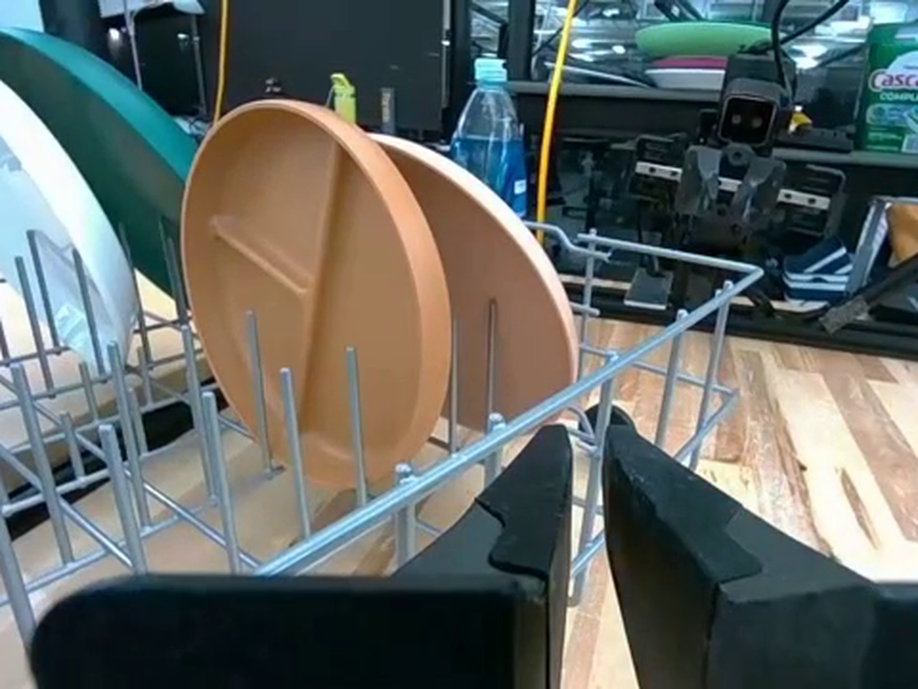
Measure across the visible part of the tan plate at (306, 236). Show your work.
True size ~ 17.4 cm
Opposite edges: (259, 103), (376, 479)
Size in pixels = sqrt((376 - 259)**2 + (479 - 103)**2) = 394 px
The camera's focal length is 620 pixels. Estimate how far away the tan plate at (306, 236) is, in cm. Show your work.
Depth = focal length * true size / size in pixels = 620 * 17.4 / 394 = 27.4 cm
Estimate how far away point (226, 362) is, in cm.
33.7
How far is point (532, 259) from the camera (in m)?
0.25
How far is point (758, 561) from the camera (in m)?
0.06
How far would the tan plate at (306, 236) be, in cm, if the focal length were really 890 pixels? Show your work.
Depth = focal length * true size / size in pixels = 890 * 17.4 / 394 = 39.3 cm
